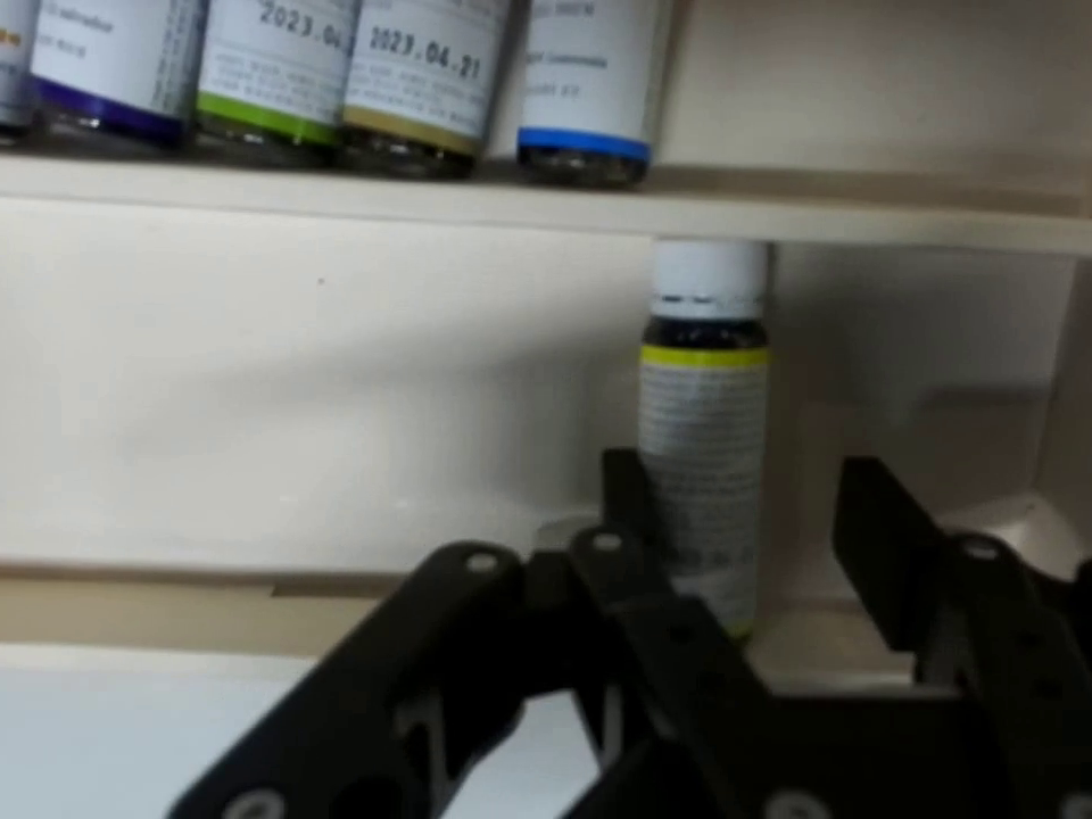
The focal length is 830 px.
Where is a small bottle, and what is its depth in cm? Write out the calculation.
Position in the image: (596, 41)
Endpoints: (525, 83), (660, 96)
Size in pixels = √((660 - 525)² + (96 - 83)²) = 136 px
Actual size ≈ 2.3 cm
Depth = focal length · actual size / size in pixels = 830 · 2.3 / 136 = 14.0 cm
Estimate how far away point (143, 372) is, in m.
0.168
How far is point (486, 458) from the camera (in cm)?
17.5
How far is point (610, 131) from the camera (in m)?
0.140
